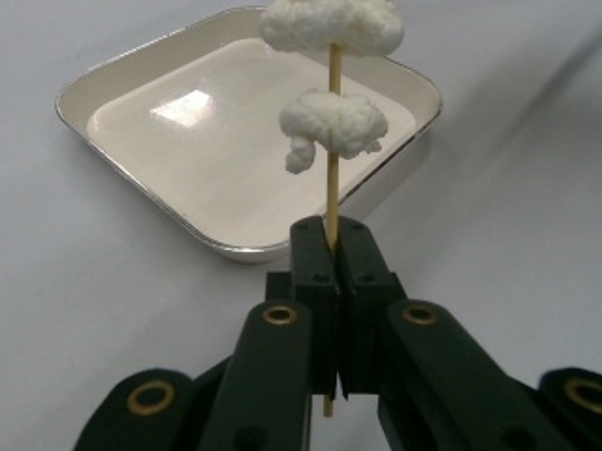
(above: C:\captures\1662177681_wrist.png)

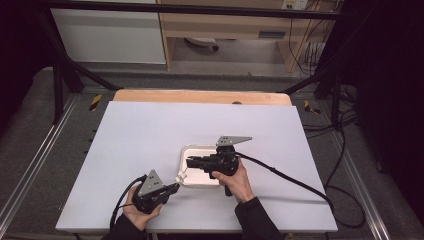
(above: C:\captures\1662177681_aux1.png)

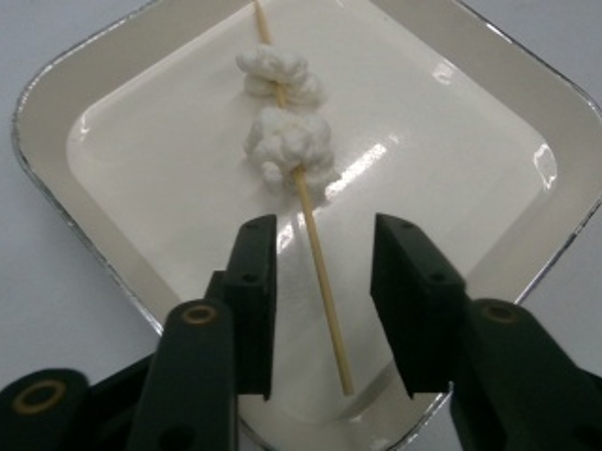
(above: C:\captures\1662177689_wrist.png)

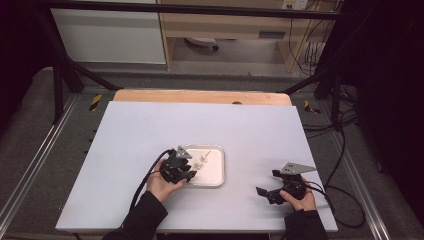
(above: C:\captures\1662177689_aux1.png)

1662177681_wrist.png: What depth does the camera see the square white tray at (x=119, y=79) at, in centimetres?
21.5

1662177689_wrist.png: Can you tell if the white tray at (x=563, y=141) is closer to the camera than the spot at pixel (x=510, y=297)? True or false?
False.

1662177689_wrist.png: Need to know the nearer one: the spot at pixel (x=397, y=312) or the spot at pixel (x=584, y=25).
spot at pixel (x=397, y=312)

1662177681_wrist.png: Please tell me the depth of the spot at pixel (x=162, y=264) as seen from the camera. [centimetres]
15.9

